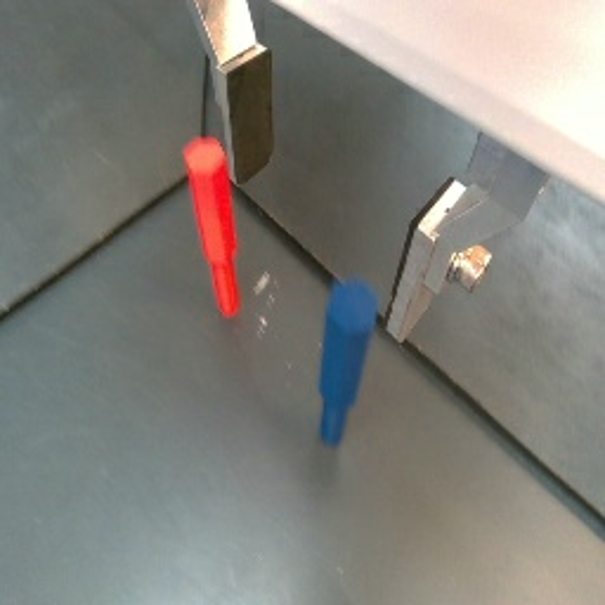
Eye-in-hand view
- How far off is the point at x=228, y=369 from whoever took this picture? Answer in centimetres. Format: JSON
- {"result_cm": 26}
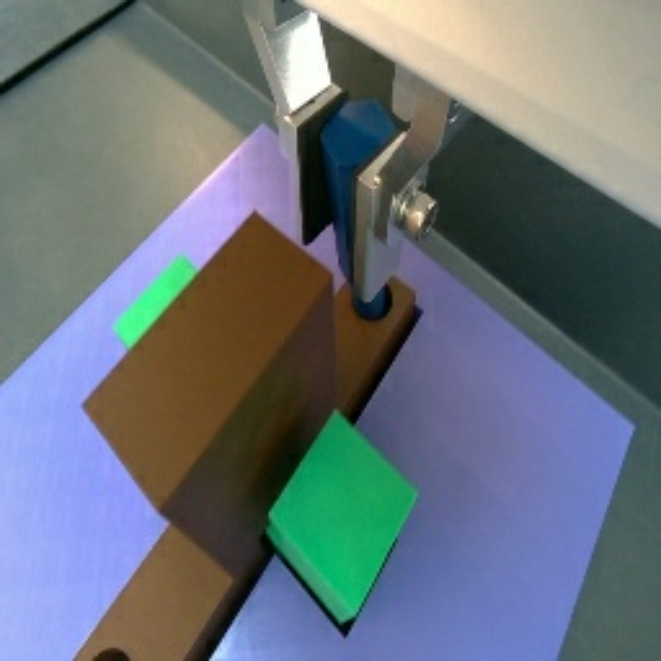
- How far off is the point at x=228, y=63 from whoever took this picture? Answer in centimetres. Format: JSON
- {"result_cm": 34}
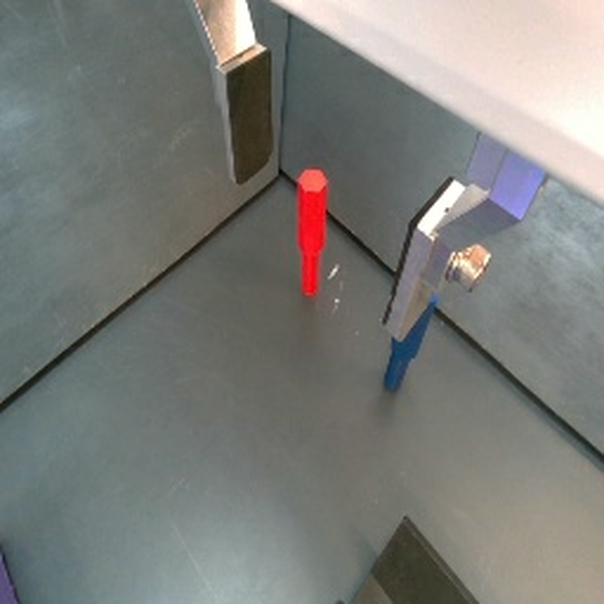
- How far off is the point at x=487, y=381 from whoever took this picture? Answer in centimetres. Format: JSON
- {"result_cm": 32}
